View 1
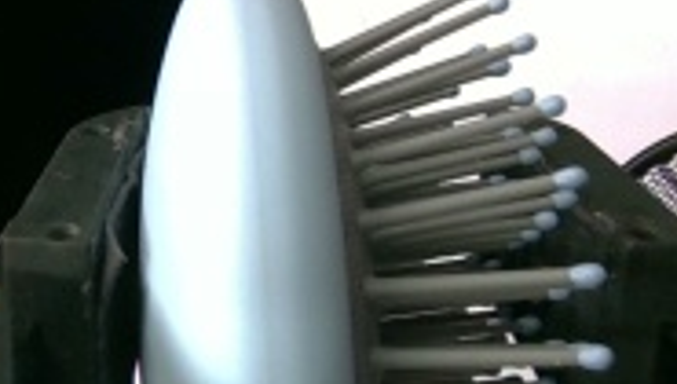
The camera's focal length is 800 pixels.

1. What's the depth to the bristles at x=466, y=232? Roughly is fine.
around 3 in
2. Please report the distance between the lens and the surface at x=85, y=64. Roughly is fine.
around 49 in
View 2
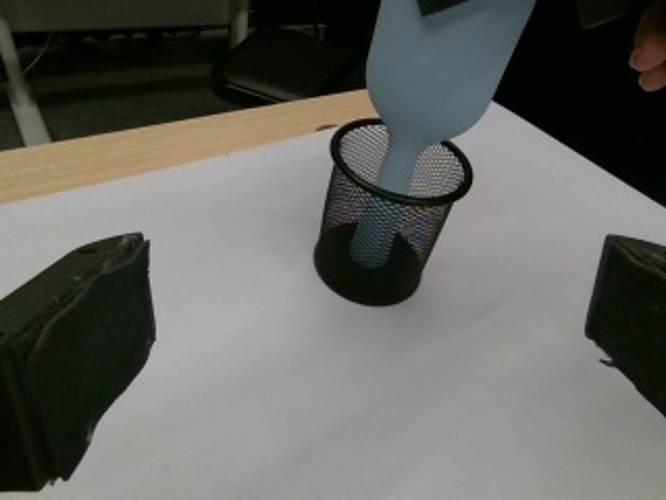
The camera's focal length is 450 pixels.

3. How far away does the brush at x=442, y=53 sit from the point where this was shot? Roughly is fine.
around 9 in
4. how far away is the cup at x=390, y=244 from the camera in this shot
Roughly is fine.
around 11 in
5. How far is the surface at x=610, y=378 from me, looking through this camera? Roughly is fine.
around 12 in
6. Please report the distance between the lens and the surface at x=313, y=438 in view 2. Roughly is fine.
around 10 in
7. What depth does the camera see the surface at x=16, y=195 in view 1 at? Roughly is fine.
around 48 in
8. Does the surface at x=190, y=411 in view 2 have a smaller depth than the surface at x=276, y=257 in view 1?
no
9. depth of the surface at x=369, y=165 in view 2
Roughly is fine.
around 13 in
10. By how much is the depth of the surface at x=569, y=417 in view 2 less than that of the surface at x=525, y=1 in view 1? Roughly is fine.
5 in
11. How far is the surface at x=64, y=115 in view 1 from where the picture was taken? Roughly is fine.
around 49 in
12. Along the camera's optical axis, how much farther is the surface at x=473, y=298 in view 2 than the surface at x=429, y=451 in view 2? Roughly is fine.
around 4 in
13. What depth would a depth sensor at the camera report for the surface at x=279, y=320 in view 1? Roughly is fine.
around 3 in
